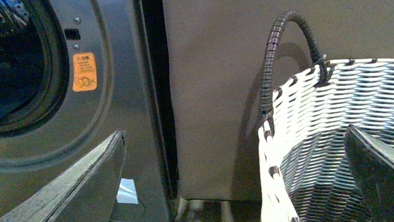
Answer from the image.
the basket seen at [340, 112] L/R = right
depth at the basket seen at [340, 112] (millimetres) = 392
